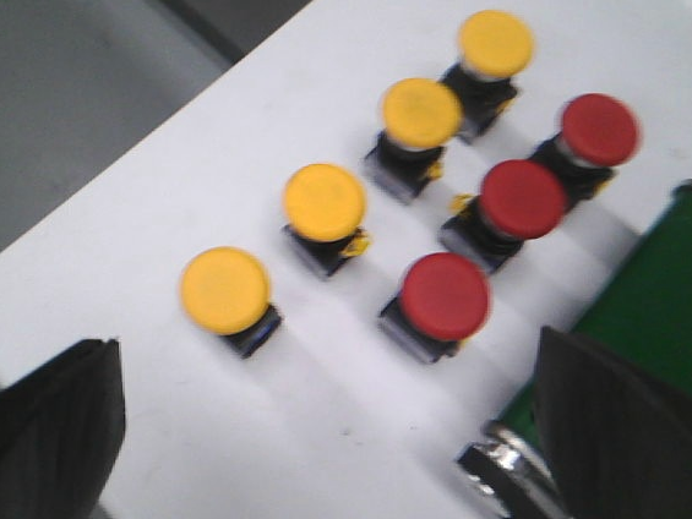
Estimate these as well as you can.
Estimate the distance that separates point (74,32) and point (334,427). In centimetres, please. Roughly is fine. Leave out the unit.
119
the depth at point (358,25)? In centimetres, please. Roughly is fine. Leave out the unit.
38
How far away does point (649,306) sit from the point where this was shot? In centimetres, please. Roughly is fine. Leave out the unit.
26
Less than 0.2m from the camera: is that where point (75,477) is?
yes
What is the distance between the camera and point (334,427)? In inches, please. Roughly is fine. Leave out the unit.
12
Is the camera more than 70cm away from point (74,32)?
yes
